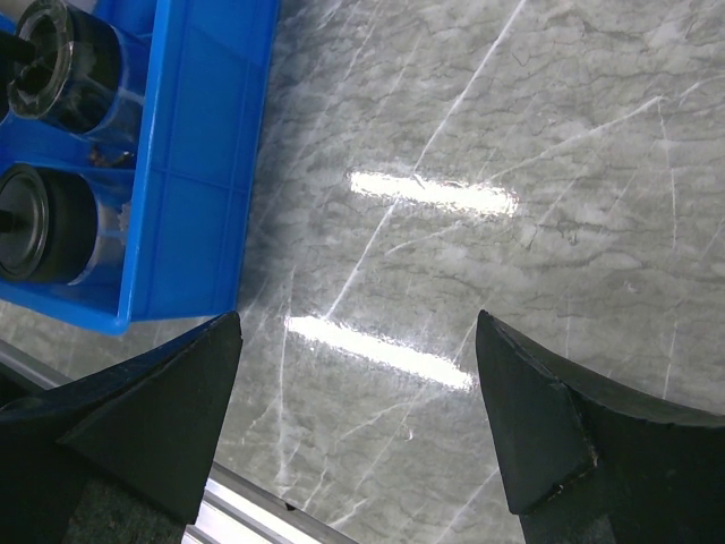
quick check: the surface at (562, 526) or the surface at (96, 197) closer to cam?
the surface at (562, 526)
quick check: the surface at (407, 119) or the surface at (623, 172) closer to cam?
the surface at (623, 172)
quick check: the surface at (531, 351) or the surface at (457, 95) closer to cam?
the surface at (531, 351)
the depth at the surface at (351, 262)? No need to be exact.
27cm
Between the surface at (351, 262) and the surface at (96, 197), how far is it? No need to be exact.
14cm
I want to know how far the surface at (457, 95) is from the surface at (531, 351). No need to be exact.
18cm
